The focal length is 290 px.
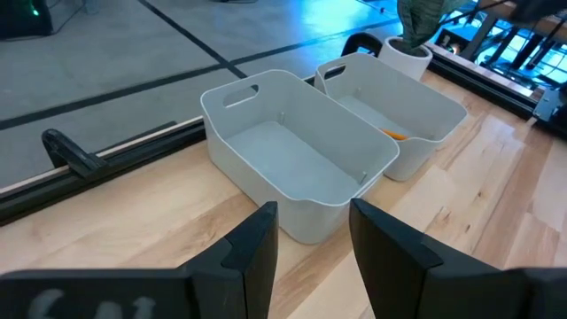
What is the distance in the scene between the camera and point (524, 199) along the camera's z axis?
1.366 feet

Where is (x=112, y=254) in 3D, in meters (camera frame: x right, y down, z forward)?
(-0.156, 0.082, 0.256)

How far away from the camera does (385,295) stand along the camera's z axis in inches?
3.00

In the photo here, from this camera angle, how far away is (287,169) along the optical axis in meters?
0.370

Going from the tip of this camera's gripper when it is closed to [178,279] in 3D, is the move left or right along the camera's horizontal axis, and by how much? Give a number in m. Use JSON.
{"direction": "left", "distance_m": 0.023}

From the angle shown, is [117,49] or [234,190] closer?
[234,190]

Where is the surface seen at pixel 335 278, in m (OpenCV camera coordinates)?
(0.048, 0.113, 0.280)

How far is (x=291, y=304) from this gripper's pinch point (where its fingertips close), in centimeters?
18.1

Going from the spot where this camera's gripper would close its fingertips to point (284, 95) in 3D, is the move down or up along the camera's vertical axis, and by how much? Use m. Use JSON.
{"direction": "up", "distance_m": 0.112}

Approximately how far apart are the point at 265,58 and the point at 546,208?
2.401 metres

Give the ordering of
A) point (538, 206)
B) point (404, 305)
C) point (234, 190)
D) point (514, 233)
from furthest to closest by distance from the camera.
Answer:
point (538, 206) → point (514, 233) → point (234, 190) → point (404, 305)

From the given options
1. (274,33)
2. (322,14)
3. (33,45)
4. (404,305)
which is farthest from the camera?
(322,14)

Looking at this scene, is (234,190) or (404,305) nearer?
(404,305)

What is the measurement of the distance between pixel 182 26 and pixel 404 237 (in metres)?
3.090

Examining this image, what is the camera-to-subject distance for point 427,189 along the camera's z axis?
39.4 centimetres

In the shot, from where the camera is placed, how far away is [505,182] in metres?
0.438

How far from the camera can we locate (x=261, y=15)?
3.254 m

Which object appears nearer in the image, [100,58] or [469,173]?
[469,173]

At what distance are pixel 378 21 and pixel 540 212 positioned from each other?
4.161 meters

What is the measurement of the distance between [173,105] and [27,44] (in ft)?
4.011

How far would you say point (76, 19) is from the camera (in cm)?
241.9

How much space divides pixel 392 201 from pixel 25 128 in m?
1.860

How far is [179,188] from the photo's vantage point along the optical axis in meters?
0.319

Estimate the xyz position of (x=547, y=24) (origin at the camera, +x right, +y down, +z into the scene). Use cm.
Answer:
(140.4, -74.7, 153.5)

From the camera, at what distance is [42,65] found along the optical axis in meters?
1.872

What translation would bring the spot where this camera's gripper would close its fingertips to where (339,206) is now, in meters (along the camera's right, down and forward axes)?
(0.035, 0.018, 0.132)

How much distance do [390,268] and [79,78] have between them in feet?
7.577
